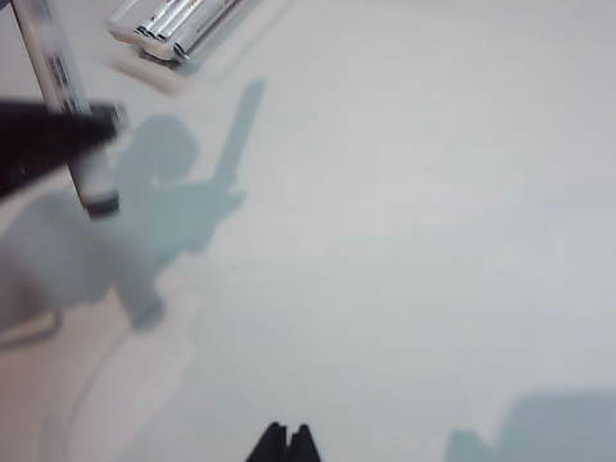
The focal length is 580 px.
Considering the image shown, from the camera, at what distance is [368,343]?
0.242 meters

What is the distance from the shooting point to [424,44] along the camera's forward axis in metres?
0.330

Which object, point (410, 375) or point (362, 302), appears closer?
point (410, 375)

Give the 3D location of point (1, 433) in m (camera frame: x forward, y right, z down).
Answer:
(0.310, -0.155, 0.103)

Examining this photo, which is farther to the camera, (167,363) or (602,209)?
(167,363)

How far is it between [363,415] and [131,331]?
0.141m

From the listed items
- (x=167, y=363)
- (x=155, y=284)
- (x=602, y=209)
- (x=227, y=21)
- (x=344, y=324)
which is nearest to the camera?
(x=602, y=209)

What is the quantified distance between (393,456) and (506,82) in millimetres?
186

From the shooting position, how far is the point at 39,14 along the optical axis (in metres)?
0.226

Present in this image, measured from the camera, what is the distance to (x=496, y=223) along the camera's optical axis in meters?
0.246

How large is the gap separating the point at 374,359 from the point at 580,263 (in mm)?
89

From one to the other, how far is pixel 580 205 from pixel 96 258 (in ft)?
0.885

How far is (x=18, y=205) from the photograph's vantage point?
0.433m

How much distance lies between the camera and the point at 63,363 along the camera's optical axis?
1.049 ft

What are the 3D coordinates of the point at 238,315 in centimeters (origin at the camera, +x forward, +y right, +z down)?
(28.4, -3.3, 4.0)

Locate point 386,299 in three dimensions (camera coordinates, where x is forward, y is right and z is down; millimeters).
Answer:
(250, 34, 30)

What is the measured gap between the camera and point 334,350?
0.248 metres

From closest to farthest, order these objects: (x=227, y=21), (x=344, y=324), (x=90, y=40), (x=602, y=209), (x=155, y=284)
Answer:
(x=602, y=209)
(x=344, y=324)
(x=155, y=284)
(x=227, y=21)
(x=90, y=40)

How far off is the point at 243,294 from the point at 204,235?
53mm

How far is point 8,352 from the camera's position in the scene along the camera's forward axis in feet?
1.133

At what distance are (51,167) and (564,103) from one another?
0.737ft

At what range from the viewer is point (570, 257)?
22.2cm

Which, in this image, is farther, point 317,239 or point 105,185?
point 317,239
